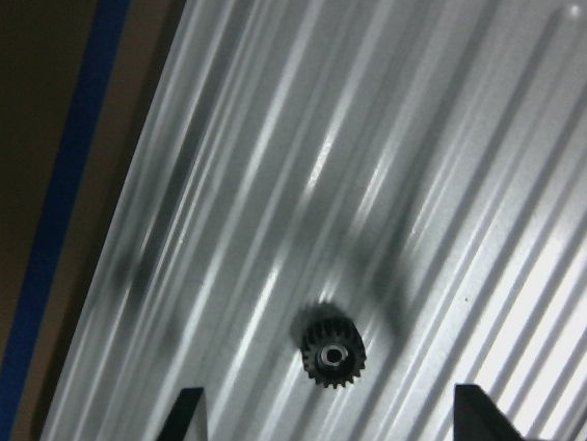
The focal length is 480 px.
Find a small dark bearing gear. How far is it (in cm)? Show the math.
Location: (332, 346)
Edge pixels: (326, 319), (339, 383)
Size in pixels = √((339 − 326)² + (383 − 319)²) = 65 px
Actual size ≈ 2.1 cm
Distance from the camera = focal length × actual size / size in pixels = 480 × 2.1 / 65 = 15.5 cm
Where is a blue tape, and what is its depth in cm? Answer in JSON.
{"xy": [101, 29], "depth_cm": 15.4}
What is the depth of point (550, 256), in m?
0.17
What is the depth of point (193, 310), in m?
0.17
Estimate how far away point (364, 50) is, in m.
0.15
